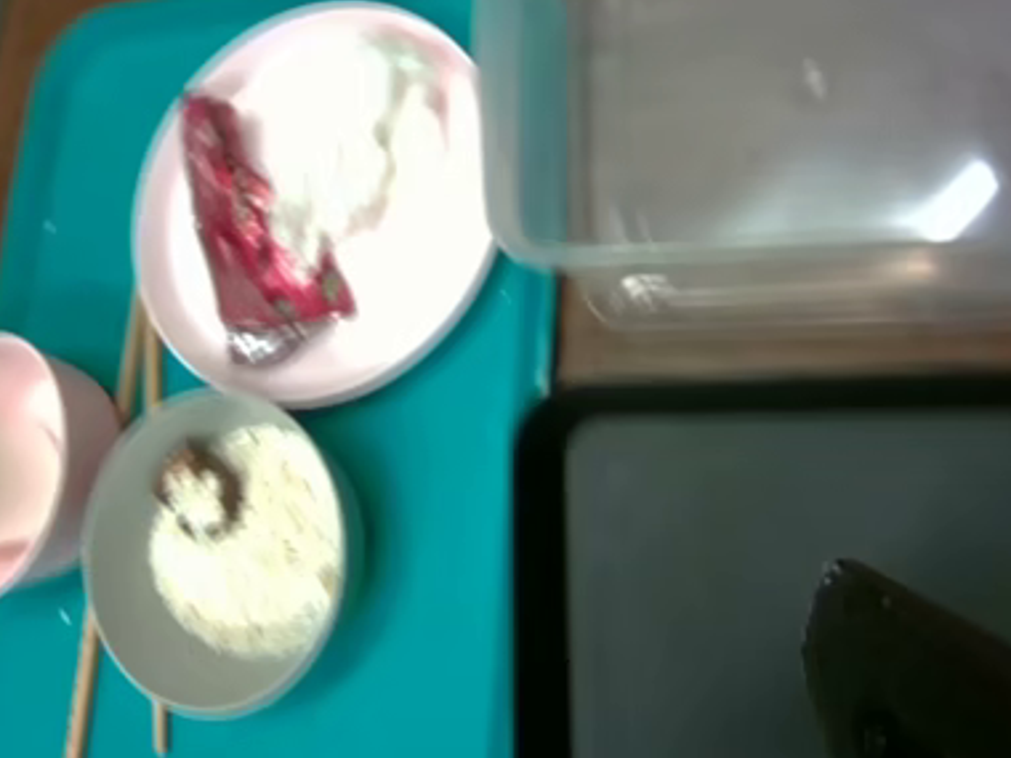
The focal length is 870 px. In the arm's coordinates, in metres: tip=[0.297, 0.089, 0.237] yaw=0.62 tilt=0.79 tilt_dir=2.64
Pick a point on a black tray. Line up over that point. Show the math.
Black tray: at (717, 530)
Going straight down, the gripper lands at: (659, 548)
Offset right in the image ≈ 0.020 m
Offset up in the image ≈ 0.006 m
Image right, in the arm's axes = (cos(yaw), sin(yaw)) = (cos(0.62), sin(0.62)) = (0.814, 0.581)
Image up, in the arm's axes = (-sin(yaw), cos(yaw)) = (-0.581, 0.814)
Move = offset right · image right + offset up · image up = 0.020 · (0.814, 0.581) + 0.006 · (-0.581, 0.814) = (0.013, 0.017) m
New position = tip + move = (0.297, 0.089) + (0.013, 0.017) = (0.310, 0.106) m
Length of the move = √(0.013² + 0.017²) = 0.021 m
Lined up before moving (within 0.02 m)? 0.021 ≥ 0.02, so no
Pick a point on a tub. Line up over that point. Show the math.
Tub: at (876, 54)
Going straight down, the gripper lands at: (659, 548)
Offset right in the image ≈ 0.092 m
Offset up in the image ≈ 0.177 m
Image right, in the arm's axes = (cos(yaw), sin(yaw)) = (cos(0.62), sin(0.62)) = (0.814, 0.581)
Image up, in the arm's axes = (-sin(yaw), cos(yaw)) = (-0.581, 0.814)
Move = offset right · image right + offset up · image up = 0.092 · (0.814, 0.581) + 0.177 · (-0.581, 0.814) = (-0.028, 0.198) m
New position = tip + move = (0.297, 0.089) + (-0.028, 0.198) = (0.269, 0.287) m
Length of the move = √((-0.028)² + 0.198²) = 0.200 m
Lined up before moving (within 0.02 m)? 0.200 ≥ 0.02, so no
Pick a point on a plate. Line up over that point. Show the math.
Plate: at (411, 264)
Going straight down, the gripper lands at: (659, 548)
Offset right in the image ≈ -0.095 m
Offset up in the image ≈ 0.116 m
Image right, in the arm's axes = (cos(yaw), sin(yaw)) = (cos(0.62), sin(0.62)) = (0.814, 0.581)
Image up, in the arm's axes = (-sin(yaw), cos(yaw)) = (-0.581, 0.814)
Move = offset right · image right + offset up · image up = -0.095 · (0.814, 0.581) + 0.116 · (-0.581, 0.814) = (-0.145, 0.039) m
New position = tip + move = (0.297, 0.089) + (-0.145, 0.039) = (0.152, 0.128) m
Length of the move = √((-0.145)² + 0.039²) = 0.150 m
Lined up before moving (within 0.02 m)? 0.150 ≥ 0.02, so no
